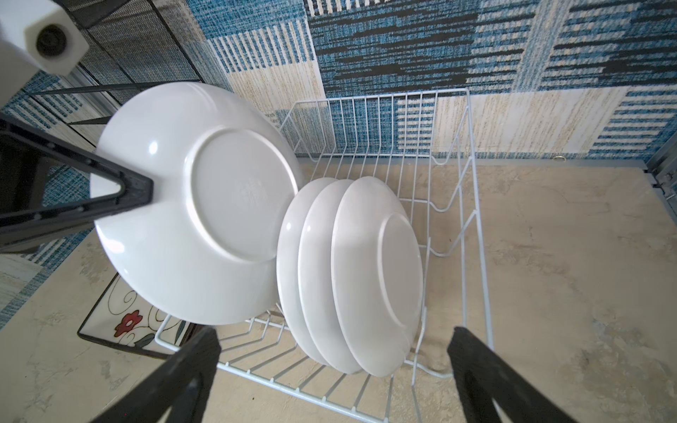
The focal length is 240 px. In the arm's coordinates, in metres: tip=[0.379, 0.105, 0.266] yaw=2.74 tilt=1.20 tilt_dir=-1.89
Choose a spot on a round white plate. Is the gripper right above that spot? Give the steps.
Round white plate: at (377, 268)
Spot straight below the gripper: (384, 406)
Offset right in the image ≈ 0.016 m (as if seen from straight overhead; perspective puts the point's pixel left of the landing spot)
Offset up in the image ≈ 0.084 m
Image right, in the arm's axes = (cos(yaw), sin(yaw)) = (cos(2.74), sin(2.74)) = (-0.920, 0.391)
Image up, in the arm's axes = (-sin(yaw), cos(yaw)) = (-0.391, -0.920)
Move = offset right * image right + offset up * image up = 0.016 * (-0.920, 0.391) + 0.084 * (-0.391, -0.920) = (-0.048, -0.071) m
New position = tip + move = (0.379, 0.105) + (-0.048, -0.071) = (0.331, 0.034) m
Distance to move = sqrt((-0.048)^2 + (-0.071)^2) = 0.086 m
Lined up (within 0.02 m)? 0.086 >= 0.02, so no
